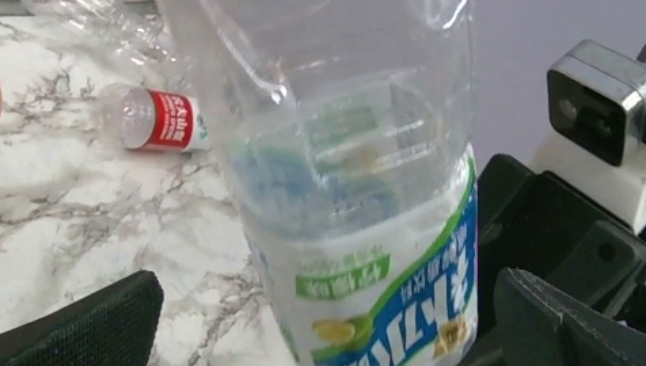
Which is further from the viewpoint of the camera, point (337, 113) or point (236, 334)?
point (236, 334)

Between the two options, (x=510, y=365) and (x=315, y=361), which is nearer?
(x=510, y=365)

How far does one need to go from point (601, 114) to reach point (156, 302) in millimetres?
185

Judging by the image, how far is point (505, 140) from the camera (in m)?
0.805

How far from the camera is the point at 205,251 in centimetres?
64.2

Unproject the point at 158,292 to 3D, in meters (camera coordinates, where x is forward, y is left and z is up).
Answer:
(0.154, 0.043, -0.028)

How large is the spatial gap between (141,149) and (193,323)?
203 millimetres

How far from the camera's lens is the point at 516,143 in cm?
80.0

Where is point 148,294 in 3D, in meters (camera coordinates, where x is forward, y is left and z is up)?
(0.144, 0.042, -0.027)

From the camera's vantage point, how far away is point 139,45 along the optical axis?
74.7 cm

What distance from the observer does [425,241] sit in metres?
0.148

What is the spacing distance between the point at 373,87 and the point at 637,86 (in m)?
0.148

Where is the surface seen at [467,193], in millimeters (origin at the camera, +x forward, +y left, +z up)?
(153, -38, -3)

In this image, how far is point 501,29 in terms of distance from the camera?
0.776 m

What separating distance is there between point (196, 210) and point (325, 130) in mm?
557

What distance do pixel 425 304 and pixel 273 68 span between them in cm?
8.2

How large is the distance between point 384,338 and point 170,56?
68.3 centimetres

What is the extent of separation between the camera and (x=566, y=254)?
24.8 cm

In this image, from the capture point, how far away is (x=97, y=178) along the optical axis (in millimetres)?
591

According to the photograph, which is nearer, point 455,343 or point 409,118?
point 409,118

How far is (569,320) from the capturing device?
0.102 m

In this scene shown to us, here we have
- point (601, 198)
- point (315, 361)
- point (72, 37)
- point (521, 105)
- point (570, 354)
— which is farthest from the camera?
point (521, 105)

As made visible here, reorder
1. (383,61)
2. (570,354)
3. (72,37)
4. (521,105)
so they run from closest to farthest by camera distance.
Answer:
1. (570,354)
2. (383,61)
3. (72,37)
4. (521,105)
